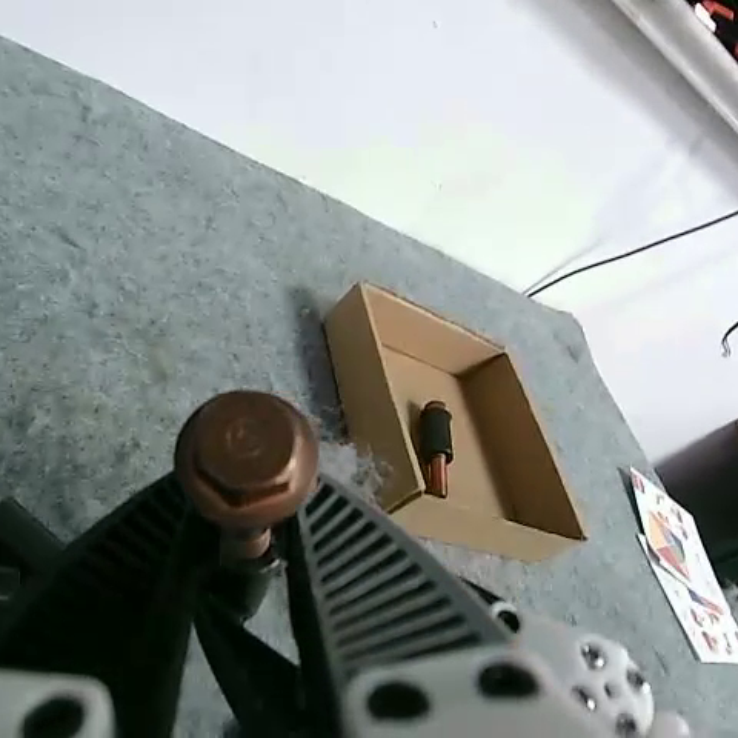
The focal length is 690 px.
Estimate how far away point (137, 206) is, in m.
0.414
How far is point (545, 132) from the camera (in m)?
0.591
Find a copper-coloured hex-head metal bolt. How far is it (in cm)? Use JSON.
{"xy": [248, 446], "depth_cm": 10.2}
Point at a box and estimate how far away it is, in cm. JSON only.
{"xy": [402, 357], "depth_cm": 49.8}
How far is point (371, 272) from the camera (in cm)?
55.6
